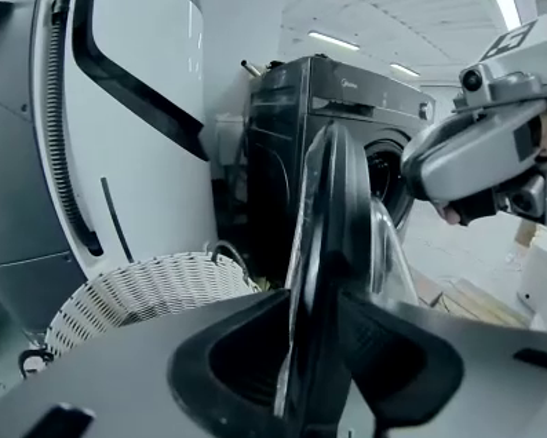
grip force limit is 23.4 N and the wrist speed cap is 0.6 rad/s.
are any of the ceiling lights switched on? yes, the ceiling lights are glowing.
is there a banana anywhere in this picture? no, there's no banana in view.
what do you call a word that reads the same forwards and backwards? a palindrome
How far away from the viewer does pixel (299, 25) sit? 291.6 cm
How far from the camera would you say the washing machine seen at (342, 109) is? 43.6 cm
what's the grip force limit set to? the grip force limit is 23.4 N.
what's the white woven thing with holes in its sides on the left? it's a basket.
